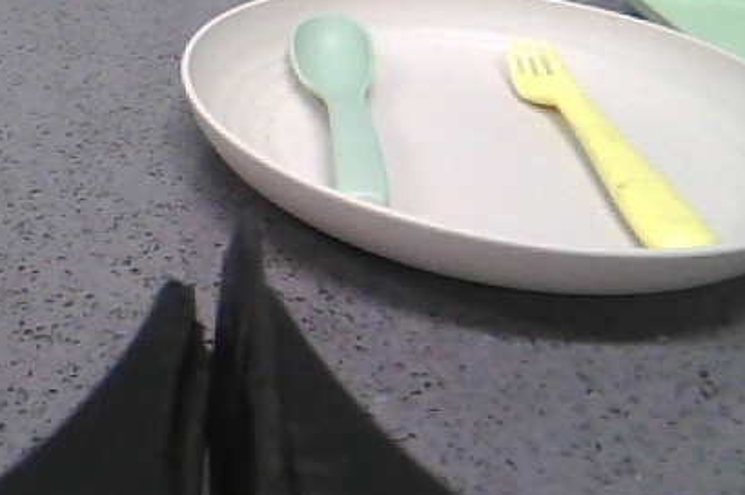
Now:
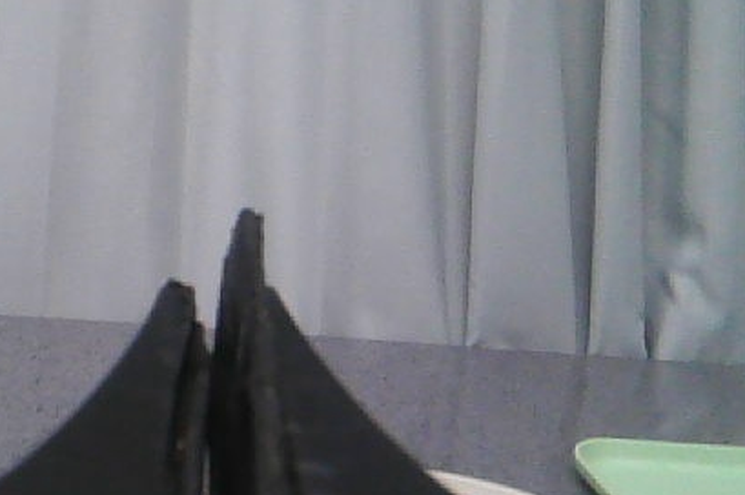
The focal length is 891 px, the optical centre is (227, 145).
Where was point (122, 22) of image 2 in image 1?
out of view
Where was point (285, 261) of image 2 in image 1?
out of view
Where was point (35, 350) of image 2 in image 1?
out of view
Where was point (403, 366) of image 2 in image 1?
out of view
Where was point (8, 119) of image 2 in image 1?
out of view
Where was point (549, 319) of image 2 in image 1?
out of view
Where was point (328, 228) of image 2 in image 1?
out of view
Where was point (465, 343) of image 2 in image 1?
out of view
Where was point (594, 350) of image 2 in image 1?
out of view
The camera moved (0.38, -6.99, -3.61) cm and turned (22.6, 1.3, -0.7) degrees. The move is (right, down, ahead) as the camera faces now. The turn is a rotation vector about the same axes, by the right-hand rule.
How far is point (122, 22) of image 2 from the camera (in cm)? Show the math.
Match in image 1: out of view, so can't triangulate
Depth ~ 78.8 cm
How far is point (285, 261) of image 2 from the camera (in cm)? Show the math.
Match in image 1: out of view, so can't triangulate
Depth ~ 80.3 cm
